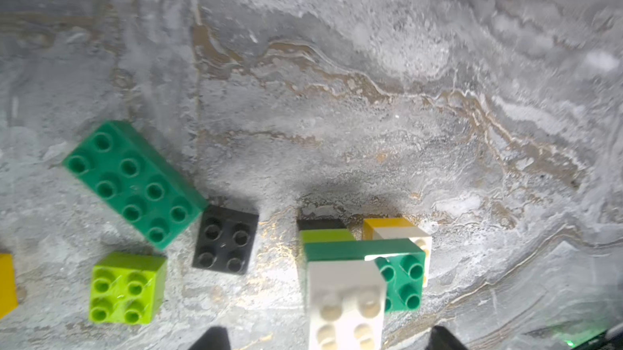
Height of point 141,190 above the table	1.8 centimeters
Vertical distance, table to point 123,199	1.8 centimeters
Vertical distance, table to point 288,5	0.0 centimeters
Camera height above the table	17.6 centimeters
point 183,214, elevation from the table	1.8 centimeters
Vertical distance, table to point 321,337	8.2 centimeters
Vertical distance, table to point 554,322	0.0 centimeters
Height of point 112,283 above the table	2.2 centimeters
